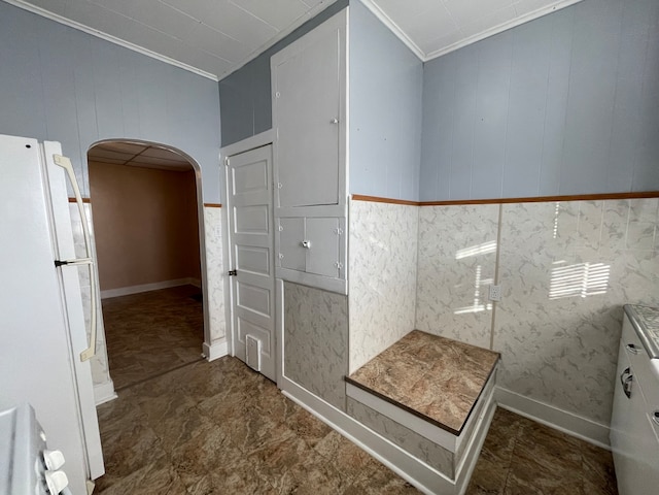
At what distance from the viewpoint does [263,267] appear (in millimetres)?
2316

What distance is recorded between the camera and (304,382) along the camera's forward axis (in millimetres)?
2037

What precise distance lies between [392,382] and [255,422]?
103 centimetres

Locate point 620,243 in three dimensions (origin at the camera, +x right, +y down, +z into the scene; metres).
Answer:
(1.70, -0.02, 1.56)

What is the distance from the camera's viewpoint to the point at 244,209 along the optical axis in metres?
2.44

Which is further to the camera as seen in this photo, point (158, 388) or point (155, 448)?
point (158, 388)

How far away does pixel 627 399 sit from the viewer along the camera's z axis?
50.3 inches

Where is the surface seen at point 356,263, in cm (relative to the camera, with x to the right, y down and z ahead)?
(17, 10, 170)

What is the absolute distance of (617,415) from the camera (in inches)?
57.5

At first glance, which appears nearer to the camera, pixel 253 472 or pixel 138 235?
pixel 253 472

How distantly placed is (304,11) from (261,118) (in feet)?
2.50

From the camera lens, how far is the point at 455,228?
6.95 ft

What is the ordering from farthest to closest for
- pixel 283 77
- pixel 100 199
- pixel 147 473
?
pixel 100 199 → pixel 283 77 → pixel 147 473

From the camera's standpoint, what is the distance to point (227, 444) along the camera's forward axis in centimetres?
171

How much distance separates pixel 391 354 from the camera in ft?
6.54

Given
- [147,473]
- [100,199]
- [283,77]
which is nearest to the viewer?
[147,473]

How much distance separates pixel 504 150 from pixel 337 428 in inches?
89.3

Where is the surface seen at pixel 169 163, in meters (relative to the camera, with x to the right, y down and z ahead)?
(-2.95, -1.55, 4.92)

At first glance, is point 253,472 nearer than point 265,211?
Yes

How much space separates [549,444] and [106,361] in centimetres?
322

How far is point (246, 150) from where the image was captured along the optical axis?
2.32 m

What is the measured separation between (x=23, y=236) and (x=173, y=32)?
1765 millimetres

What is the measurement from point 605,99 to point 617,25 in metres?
0.40
